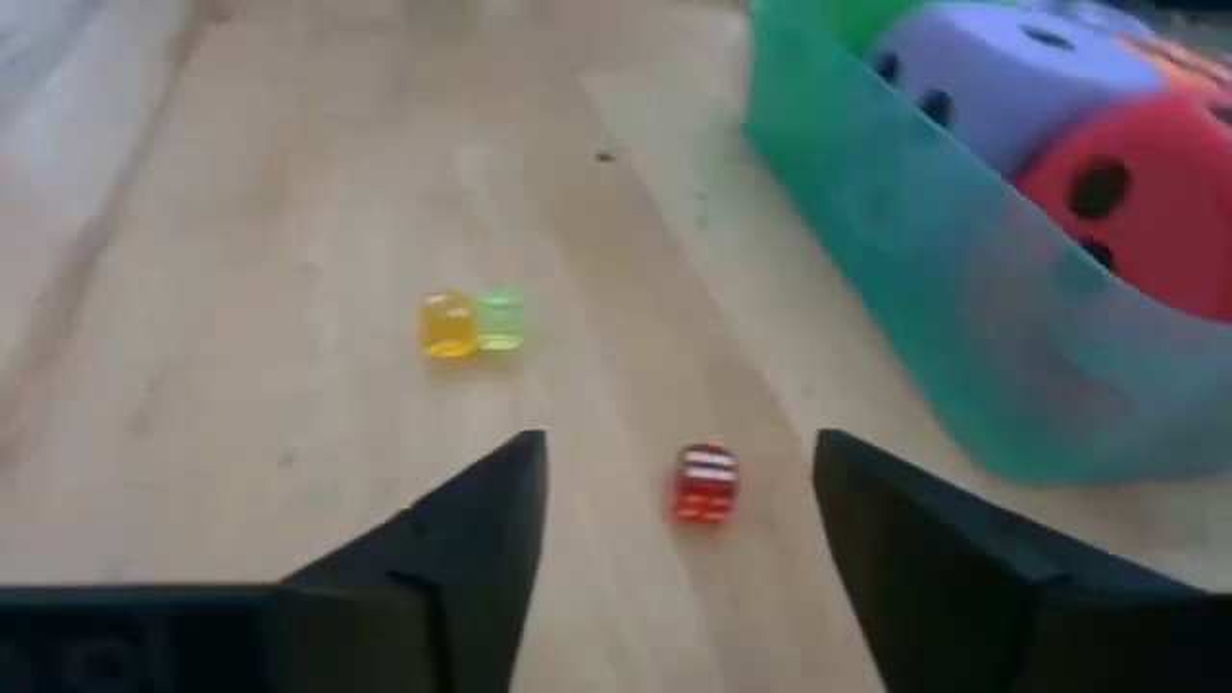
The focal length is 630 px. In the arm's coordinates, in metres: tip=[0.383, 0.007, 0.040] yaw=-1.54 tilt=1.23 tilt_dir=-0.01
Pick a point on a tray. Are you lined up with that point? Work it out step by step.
Tray: pixel (963, 307)
Spot straight below the gripper: (640, 594)
Gap right in the image: about 0.094 m
Gap up in the image: about 0.078 m
Image right, in the arm's axes = (cos(yaw), sin(yaw)) = (cos(-1.54), sin(-1.54)) = (0.031, -1.000)
Image up, in the arm's axes = (-sin(yaw), cos(yaw)) = (1.000, 0.031)
Move = gap right * image right + gap up * image up = 0.094 * (0.031, -1.000) + 0.078 * (1.000, 0.031) = (0.081, -0.092) m
Target = tip + move = (0.383, 0.007) + (0.081, -0.092) = (0.464, -0.085) m
Length of the move = sqrt(0.081^2 + (-0.092)^2) = 0.123 m
Lined up (within 0.02 m)? 0.123 >= 0.02, so no
